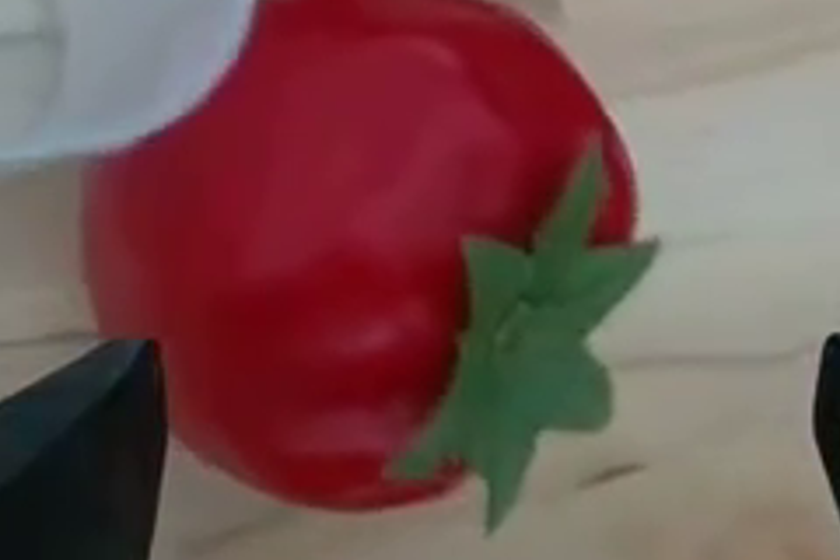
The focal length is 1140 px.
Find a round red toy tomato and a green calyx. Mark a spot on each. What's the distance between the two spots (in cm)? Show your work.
Round red toy tomato: pixel (358, 236), depth ≈ 12.3 cm
Green calyx: pixel (530, 383), depth ≈ 12.8 cm
Gap in the image plane ≈ 2.5 cm
Depth gap = 12.8 - 12.3 = 0.5 cm
Straight-line distance = √(gap in the image plane² + depth gap²) = √(2.5² + 0.5²) = 2.5 cm
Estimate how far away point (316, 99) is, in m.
0.13
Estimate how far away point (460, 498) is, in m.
0.19
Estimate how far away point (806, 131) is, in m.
0.23
